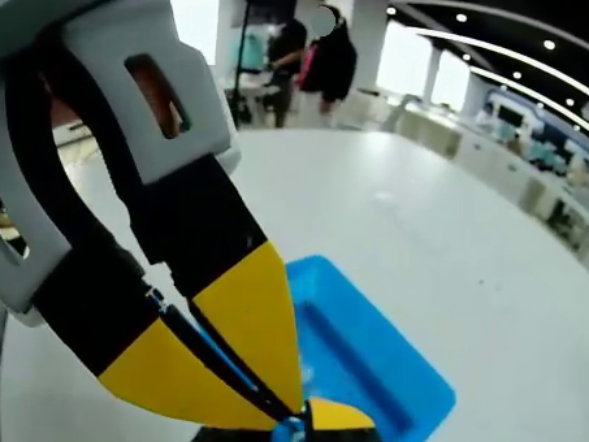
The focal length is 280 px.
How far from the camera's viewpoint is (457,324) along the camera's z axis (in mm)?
259

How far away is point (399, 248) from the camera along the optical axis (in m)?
0.364

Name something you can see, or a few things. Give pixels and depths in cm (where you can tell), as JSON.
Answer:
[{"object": "container", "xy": [382, 382], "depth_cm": 18.6}, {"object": "thin blue strip", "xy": [228, 360]}]

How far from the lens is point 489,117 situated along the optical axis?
364.3 centimetres

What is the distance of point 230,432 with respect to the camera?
0.065 metres

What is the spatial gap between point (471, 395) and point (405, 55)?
5120 mm

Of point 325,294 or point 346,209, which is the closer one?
point 325,294

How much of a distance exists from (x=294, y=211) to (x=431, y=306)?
0.755ft

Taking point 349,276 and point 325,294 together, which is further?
point 349,276

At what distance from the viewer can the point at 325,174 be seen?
1.777 feet

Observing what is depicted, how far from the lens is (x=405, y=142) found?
970 mm

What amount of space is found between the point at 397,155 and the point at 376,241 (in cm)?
50.2

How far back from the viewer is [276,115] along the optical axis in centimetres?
226.0

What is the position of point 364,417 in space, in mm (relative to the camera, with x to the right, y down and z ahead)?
(24, 65, 73)

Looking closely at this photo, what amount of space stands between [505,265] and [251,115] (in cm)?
204.9

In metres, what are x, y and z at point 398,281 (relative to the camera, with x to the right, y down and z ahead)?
(0.125, 0.069, 0.308)

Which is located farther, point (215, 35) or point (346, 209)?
point (215, 35)

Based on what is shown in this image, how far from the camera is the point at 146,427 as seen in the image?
0.135m
